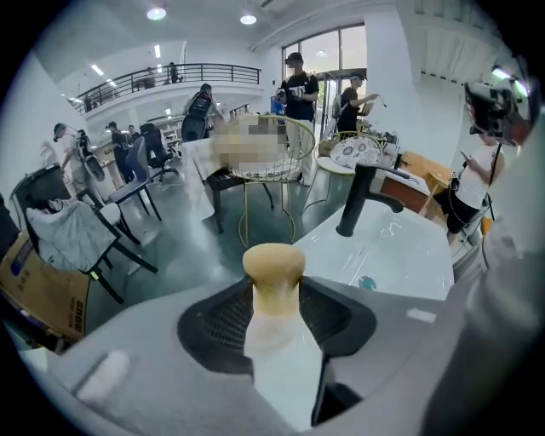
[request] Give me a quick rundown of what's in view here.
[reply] It's a fisheye view of a large, bright room with several people standing around and a railed balcony above. A sink sits at the front right, with gold wire furniture behind it and dark chairs on the left. The gripper is in the foreground with a pale, rounded object between its black parts.
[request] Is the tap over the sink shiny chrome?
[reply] No, the tap is black.
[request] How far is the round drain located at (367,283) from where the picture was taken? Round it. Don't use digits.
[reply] Thirty-one centimetres
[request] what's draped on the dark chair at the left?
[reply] A grey piece of cloth or clothing is draped on it.
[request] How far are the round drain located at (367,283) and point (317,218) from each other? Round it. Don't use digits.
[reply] Eighty-six centimetres
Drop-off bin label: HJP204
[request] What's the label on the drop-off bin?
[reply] HJP204
